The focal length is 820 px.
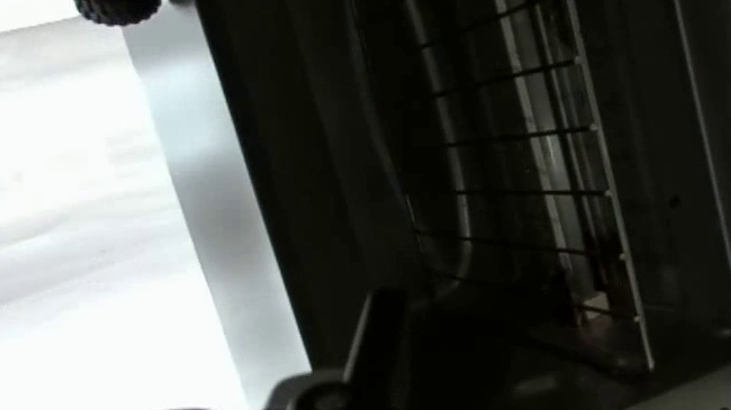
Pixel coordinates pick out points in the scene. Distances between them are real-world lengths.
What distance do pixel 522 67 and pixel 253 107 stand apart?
0.563ft

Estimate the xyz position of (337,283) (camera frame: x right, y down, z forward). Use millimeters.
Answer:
(-8, 25, 263)

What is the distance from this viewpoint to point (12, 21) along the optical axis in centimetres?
80.2

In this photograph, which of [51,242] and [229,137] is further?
[51,242]

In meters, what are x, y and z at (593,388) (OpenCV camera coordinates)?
(0.091, 0.074, 0.320)

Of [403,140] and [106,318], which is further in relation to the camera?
[106,318]

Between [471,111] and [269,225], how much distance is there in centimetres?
24.0

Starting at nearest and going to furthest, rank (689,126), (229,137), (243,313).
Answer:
(229,137)
(689,126)
(243,313)

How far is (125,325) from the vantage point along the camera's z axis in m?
0.785

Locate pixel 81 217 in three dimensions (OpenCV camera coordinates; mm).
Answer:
(-255, 12, 796)

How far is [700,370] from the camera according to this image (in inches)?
11.99

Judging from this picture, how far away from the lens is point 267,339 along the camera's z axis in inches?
12.75

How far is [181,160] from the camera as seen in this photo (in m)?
0.386

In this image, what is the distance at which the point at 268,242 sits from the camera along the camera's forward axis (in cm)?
26.0

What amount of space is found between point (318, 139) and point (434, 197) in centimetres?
24.7

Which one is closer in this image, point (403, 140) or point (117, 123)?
point (403, 140)

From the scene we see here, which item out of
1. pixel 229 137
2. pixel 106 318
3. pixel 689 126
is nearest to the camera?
pixel 229 137

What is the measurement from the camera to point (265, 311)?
30.2cm

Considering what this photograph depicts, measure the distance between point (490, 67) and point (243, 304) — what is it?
0.173 meters

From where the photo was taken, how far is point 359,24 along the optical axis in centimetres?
49.2

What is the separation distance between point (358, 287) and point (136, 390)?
569 mm

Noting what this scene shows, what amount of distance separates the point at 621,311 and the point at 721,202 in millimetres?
98

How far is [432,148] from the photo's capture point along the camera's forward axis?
0.498 m
